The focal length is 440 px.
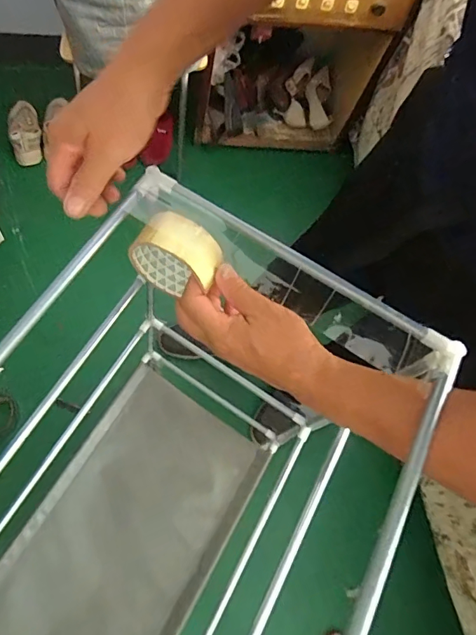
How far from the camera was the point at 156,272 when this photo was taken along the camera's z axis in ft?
1.438

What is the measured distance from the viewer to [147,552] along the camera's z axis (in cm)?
78.1

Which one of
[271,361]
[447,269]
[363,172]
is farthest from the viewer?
[363,172]

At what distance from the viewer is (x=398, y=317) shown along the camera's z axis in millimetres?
354

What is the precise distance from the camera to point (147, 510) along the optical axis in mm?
814

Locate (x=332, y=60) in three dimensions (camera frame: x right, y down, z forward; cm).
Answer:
(32.1, -90.1, 147.2)

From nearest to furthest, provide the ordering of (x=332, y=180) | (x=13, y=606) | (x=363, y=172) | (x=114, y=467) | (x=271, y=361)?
(x=271, y=361) < (x=363, y=172) < (x=13, y=606) < (x=114, y=467) < (x=332, y=180)

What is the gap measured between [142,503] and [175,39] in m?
0.754

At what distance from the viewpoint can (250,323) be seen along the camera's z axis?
0.387 meters

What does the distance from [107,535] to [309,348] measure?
0.602m

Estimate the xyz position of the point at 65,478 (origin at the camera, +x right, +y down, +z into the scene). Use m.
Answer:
(-0.296, 0.264, 0.752)

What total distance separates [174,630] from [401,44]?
1.377 metres

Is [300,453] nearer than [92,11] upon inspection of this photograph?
Yes

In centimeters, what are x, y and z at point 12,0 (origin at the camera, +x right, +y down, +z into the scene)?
(-78.3, -110.4, 129.7)

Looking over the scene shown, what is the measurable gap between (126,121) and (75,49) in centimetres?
85.9

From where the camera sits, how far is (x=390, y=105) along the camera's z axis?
1.232 metres

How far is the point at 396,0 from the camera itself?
1055 millimetres

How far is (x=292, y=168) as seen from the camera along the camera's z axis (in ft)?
5.234

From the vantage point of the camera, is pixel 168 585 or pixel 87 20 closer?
pixel 168 585

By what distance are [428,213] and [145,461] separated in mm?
665

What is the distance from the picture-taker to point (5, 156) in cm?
171.5

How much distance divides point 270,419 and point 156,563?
29.9 centimetres

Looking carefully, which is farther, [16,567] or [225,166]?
[225,166]
